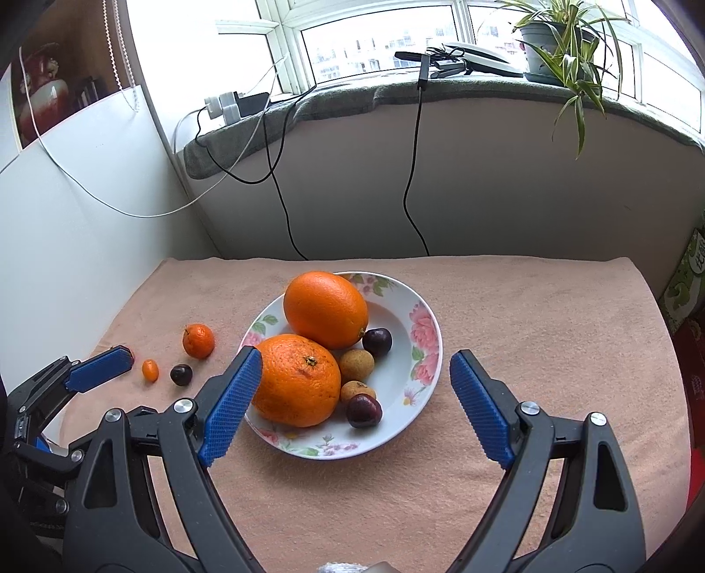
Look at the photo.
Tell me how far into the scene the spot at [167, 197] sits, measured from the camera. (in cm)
47.6 cm from the camera.
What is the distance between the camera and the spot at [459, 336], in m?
Close to 0.228 m.
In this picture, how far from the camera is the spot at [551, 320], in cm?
It's roughly 20.9 cm from the lens.
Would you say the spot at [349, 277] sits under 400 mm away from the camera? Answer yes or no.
yes
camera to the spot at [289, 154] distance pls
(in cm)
The depth is 40.0 cm.
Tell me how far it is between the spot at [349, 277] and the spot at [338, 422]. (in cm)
It's about 14.1 cm.
